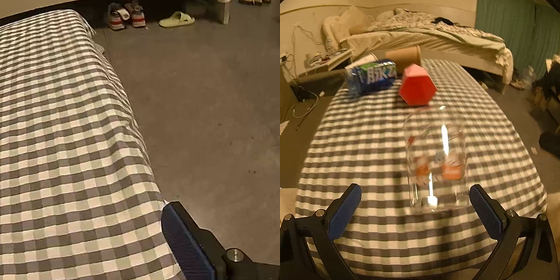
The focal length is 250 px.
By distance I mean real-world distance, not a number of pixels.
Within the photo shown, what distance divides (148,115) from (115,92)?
687 millimetres

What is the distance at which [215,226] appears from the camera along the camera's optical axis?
0.700 m

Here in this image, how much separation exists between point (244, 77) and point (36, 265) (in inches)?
47.76

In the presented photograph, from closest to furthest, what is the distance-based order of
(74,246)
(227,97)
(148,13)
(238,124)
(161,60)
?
(74,246)
(238,124)
(227,97)
(161,60)
(148,13)

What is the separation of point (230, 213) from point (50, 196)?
0.665 metres

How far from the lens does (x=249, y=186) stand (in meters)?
0.778

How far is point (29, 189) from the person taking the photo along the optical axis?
205 mm

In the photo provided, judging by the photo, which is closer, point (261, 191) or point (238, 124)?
point (261, 191)

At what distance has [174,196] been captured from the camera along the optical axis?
0.764 meters

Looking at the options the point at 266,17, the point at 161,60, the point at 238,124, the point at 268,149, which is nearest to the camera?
the point at 268,149

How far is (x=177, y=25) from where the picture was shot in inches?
56.70

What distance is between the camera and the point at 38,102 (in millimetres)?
277

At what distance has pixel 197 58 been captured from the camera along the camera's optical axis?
122.2cm

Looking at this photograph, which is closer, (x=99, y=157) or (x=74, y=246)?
(x=74, y=246)

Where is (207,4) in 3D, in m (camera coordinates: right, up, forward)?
(0.544, 0.936, 1.550)

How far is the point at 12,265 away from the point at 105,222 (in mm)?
84

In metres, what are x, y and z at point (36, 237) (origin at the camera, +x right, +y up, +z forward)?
(-0.080, -0.081, 0.178)

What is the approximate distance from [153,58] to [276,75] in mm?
683

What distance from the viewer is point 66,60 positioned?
0.332m

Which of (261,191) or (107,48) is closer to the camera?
(261,191)

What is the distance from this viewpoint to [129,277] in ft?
0.531

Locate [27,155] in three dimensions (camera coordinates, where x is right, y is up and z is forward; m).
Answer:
(-0.111, -0.017, 0.229)

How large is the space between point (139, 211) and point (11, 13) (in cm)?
142.4
